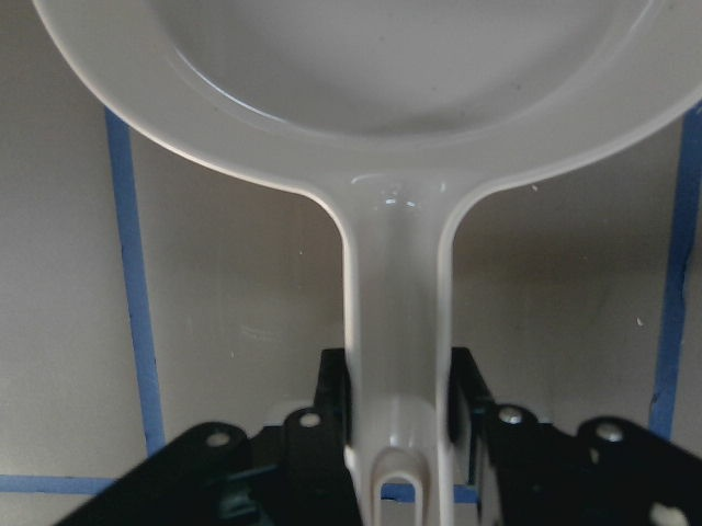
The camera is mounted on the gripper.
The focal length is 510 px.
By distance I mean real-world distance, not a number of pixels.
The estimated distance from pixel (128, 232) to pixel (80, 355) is 64 mm.
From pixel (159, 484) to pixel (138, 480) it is 4 mm.
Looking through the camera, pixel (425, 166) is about 156 mm away.
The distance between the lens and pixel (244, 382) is 236 mm.
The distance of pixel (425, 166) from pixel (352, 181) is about 23 mm.
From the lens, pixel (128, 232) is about 225 mm away.
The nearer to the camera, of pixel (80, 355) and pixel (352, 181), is pixel (352, 181).
